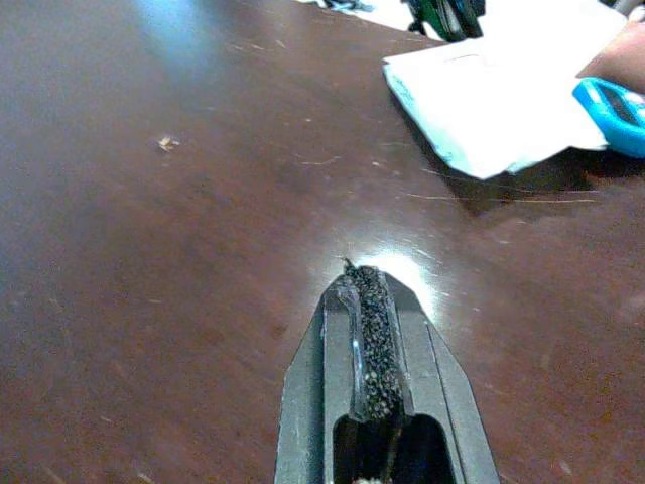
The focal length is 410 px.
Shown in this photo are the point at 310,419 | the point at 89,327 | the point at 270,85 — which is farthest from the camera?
the point at 270,85

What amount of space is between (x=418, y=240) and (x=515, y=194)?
68mm

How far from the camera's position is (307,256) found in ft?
0.71

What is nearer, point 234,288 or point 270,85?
point 234,288

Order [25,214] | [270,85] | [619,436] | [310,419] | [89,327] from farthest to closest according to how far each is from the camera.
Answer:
[270,85] > [25,214] > [89,327] > [619,436] > [310,419]

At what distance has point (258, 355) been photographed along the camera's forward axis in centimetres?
18.4

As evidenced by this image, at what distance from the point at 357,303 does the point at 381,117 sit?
0.23 m

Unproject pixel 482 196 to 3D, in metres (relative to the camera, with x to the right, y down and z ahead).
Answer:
(0.094, -0.024, 0.236)

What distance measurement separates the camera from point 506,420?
0.16 m

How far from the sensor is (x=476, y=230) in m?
0.22

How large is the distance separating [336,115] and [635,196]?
0.19 metres

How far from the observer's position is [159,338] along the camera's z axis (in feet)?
0.63

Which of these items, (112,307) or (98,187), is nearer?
(112,307)

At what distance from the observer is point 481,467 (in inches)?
2.37

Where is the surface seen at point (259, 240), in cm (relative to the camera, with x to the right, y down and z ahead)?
(-3.5, 0.2, 22.8)

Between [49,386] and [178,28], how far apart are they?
37.5 centimetres

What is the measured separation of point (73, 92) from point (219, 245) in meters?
0.24

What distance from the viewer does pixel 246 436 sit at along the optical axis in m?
0.16

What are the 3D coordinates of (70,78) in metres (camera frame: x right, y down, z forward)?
(-0.233, -0.146, 0.371)

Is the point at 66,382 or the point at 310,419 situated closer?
the point at 310,419

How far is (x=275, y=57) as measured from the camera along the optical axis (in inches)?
14.43

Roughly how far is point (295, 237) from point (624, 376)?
6.41 inches

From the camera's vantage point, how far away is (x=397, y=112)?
0.973 ft
